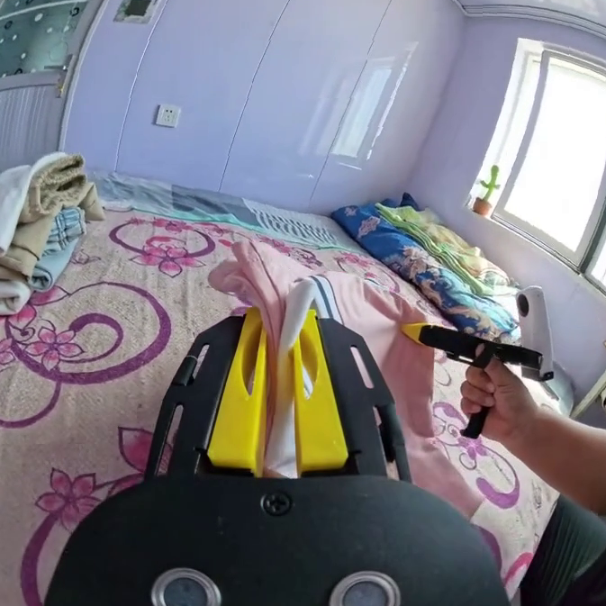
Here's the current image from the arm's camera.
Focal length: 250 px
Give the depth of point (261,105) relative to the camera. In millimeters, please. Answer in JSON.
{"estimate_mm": 1226}
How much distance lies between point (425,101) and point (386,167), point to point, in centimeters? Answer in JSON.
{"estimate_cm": 72.8}
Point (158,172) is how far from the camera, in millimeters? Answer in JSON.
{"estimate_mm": 1192}
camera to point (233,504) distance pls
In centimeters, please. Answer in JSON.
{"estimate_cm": 4.4}
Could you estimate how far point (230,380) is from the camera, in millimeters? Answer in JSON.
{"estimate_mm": 82}
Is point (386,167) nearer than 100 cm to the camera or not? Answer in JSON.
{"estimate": false}
